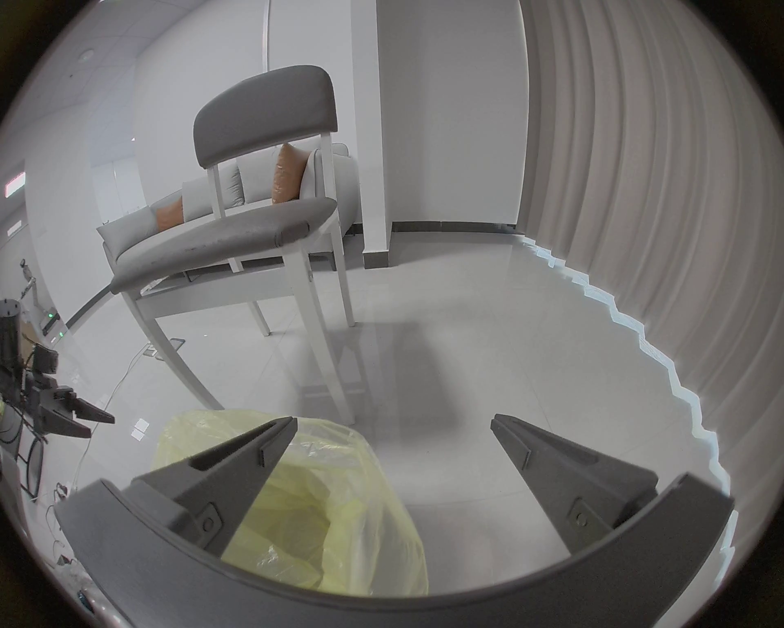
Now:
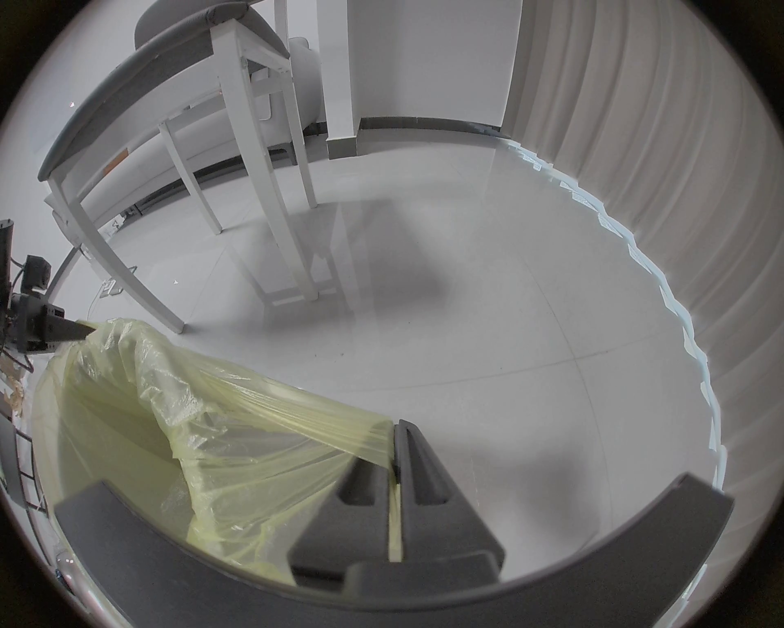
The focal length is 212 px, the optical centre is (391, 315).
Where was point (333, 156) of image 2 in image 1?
[368, 266]
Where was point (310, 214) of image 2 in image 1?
[349, 332]
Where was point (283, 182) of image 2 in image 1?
[324, 291]
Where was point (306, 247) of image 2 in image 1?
[345, 369]
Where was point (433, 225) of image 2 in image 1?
[453, 352]
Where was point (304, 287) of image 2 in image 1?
[345, 415]
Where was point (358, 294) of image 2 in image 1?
[387, 422]
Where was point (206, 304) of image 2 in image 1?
[256, 406]
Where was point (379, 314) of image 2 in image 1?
[404, 441]
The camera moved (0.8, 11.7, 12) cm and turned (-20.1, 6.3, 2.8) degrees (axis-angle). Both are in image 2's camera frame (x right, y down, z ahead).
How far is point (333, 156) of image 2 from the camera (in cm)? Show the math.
In image 1: (368, 266)
Lens distortion: too large to triangulate
Depth by eye: about 84.4 cm
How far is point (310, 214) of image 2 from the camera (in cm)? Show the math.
In image 1: (349, 332)
Lens distortion: too large to triangulate
Depth by eye: about 57.0 cm
